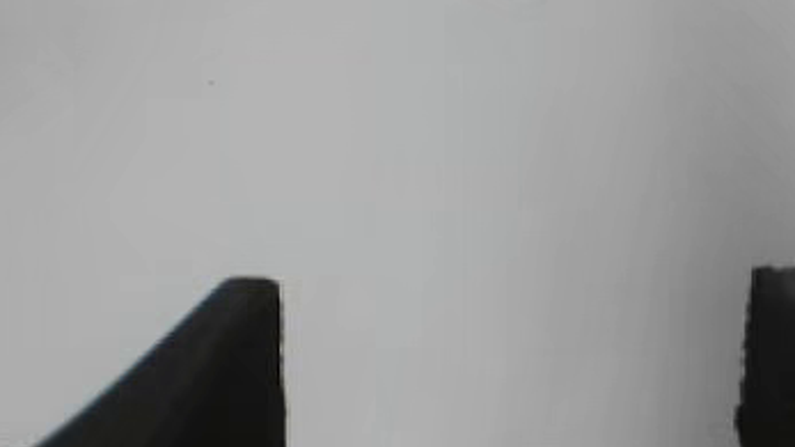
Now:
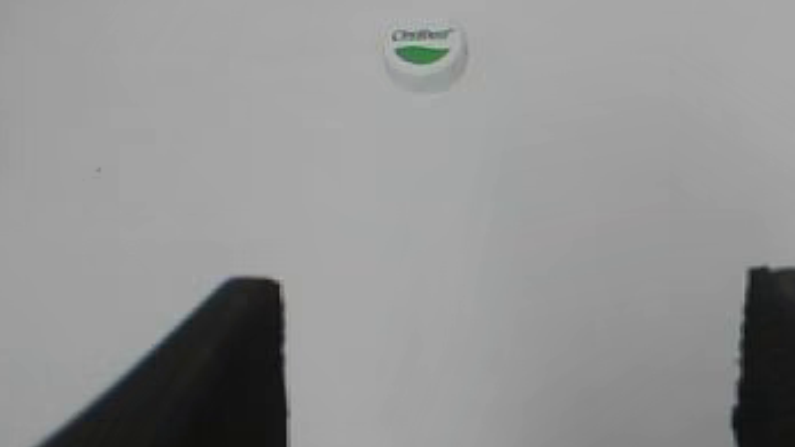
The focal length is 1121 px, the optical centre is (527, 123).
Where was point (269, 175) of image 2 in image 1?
[370, 91]
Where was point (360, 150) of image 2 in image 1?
[455, 63]
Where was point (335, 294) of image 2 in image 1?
[442, 214]
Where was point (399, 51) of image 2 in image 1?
out of view
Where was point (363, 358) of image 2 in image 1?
[472, 277]
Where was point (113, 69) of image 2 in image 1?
out of view
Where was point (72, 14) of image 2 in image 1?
out of view
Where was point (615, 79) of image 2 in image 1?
out of view
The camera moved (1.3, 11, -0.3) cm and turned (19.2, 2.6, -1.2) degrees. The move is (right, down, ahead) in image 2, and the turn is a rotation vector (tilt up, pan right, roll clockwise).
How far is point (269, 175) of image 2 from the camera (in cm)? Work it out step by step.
In image 1: (370, 91)
Lens distortion: small
Corrected for the turn = (370, 91) rotated by (-19.2, -2.6, 1.2) degrees = (305, 475)
Disparity in y = 475 − 175 = 300 px
Pixels from centre = 475 − 123 = 352 px
Depth = (focal length × move down − pixels from centre × move ahead) ÷ disparity = (1121 × 11 − 352 × (-0.3)) ÷ 300 = (12331 − (-105.6)) ÷ 300 = 12436.6 ÷ 300 = 41.5 cm
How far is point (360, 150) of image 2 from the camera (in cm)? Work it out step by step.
In image 1: (455, 63)
Lens distortion: small
Corrected for the turn = (455, 63) rotated by (-19.2, -2.6, 1.2) degrees = (397, 446)
Disparity in y = 446 − 150 = 296 px
Pixels from centre = 446 − 123 = 323 px
Depth = (focal length × move down − pixels from centre × move ahead) ÷ disparity = (1121 × 11 − 323 × (-0.3)) ÷ 296 = (12331 − (-96.9)) ÷ 296 = 12427.9 ÷ 296 = 42.0 cm
